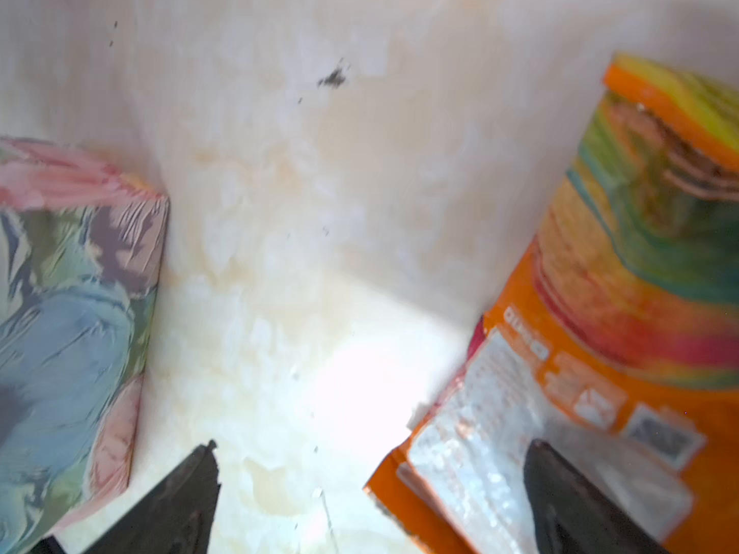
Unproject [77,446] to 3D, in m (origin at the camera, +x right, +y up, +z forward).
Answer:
(-0.149, -0.081, 0.177)

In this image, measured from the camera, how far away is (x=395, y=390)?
146mm

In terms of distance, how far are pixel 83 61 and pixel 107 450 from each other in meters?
0.231

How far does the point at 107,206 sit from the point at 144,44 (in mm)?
94

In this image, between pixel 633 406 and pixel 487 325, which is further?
pixel 487 325

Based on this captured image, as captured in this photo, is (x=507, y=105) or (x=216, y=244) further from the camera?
(x=216, y=244)

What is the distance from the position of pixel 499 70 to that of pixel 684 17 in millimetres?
48

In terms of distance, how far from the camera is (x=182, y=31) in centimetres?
17.7

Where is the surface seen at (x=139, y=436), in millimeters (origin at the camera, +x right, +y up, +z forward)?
(-160, -103, 241)

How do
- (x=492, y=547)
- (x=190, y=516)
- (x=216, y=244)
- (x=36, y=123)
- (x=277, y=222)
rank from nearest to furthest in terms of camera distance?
(x=190, y=516)
(x=492, y=547)
(x=277, y=222)
(x=216, y=244)
(x=36, y=123)

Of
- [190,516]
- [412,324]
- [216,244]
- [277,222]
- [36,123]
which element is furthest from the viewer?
[36,123]

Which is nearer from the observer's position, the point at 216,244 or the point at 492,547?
the point at 492,547

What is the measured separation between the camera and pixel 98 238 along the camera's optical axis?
0.548ft

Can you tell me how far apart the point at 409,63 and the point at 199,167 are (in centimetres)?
12.2

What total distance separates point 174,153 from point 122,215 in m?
0.042

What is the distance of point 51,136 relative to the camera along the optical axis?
9.80 inches

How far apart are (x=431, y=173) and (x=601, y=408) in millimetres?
86

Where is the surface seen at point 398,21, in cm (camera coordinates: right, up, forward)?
(1.1, 9.0, 12.7)

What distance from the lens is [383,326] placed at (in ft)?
0.476

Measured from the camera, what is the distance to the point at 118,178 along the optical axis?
0.653 feet

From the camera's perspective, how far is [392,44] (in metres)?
0.129

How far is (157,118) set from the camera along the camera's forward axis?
0.194 m

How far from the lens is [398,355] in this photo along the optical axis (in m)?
0.144
